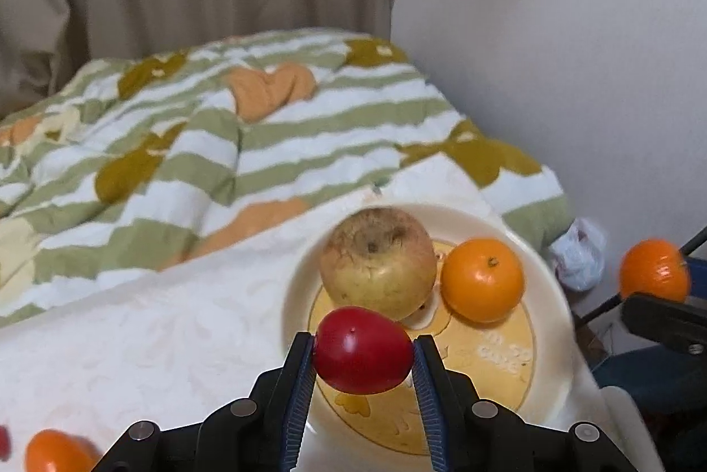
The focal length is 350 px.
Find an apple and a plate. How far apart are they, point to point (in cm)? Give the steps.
Apple: at (378, 259), depth ≈ 18.9 cm
Plate: at (526, 353), depth ≈ 22.4 cm
Offset across the image ≈ 12.8 cm
Depth offset = 22.4 - 18.9 = 3.5 cm
Total distance = sqrt(offset across the image^2 + depth offset^2) = sqrt(12.8^2 + 3.5^2) = 13.3 cm
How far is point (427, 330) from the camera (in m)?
0.232
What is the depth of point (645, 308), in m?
0.101
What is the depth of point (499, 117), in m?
0.808
